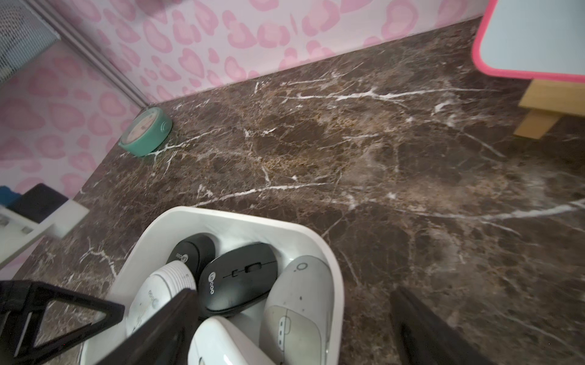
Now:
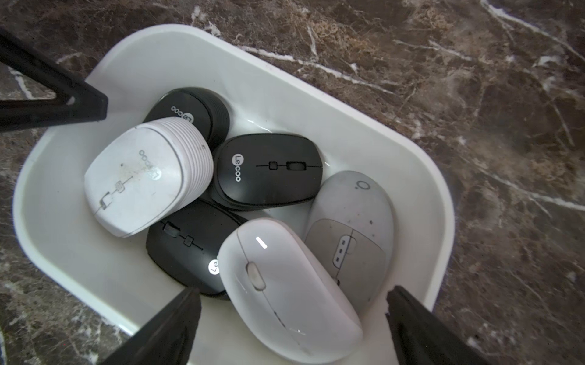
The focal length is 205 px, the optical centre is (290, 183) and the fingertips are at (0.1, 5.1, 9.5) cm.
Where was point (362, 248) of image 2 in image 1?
[295, 326]
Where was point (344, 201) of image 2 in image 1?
[284, 285]
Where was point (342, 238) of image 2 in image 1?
[280, 320]
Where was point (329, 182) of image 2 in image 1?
[284, 271]
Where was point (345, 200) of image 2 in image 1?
[285, 284]
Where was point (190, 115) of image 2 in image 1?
[186, 255]
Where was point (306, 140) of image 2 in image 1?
[263, 244]
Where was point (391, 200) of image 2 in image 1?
[330, 270]
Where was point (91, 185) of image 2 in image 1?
[127, 325]
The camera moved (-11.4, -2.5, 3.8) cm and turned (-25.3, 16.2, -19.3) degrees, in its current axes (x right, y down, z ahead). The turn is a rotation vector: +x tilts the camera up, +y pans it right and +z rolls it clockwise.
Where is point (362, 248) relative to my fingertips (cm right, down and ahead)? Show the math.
In image 1: (295, 326)
Lens distortion: small
Without the rotation = (295, 326) rotated by (25.3, -16.2, 19.3) degrees = (212, 208)
Shift in x = 212 - 362 = -150 px
Pixels from centre = 212 - 290 = -78 px
Depth = (focal length * move right - pixels from centre * move ahead) / shift = (205 * (-11.4) - (-78) * 3.8) / (-150) = (-2337 - (-296.4)) / (-150) = -2040.6 / (-150) = 13.6 cm
Right of the camera ~ 4.8 cm
Down from the camera ~ 4.1 cm
Offset = (right, down, depth) - fingertips = (4.8, 4.1, 13.6) - (0.1, 5.1, 9.5) = (4.7, -1.0, 4.1) cm
Between the fingers? no
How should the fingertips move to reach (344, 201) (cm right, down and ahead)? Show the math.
In image 1: (284, 285)
Lens distortion: small
Without the rotation = (284, 285) rotated by (25.3, -16.2, 19.3) degrees = (210, 174)
Shift in x = 210 - 344 = -134 px
Pixels from centre = 210 - 290 = -80 px
Depth = (focal length * move right - pixels from centre * move ahead) / shift = (205 * (-11.4) - (-80) * 3.8) / (-134) = (-2337 - (-304)) / (-134) = -2033 / (-134) = 15.2 cm
Right of the camera = (x - centre x) * depth / focal length = (344 - 290) * 15.2 / 205 = 4.0 cm
Down from the camera = (y - centre y) * depth / focal length = (201 - 183) * 15.2 / 205 = 1.3 cm
Offset = (right, down, depth) - fingertips = (4.0, 1.3, 15.2) - (0.1, 5.1, 9.5) = (3.9, -3.8, 5.7) cm
Between the fingers? no
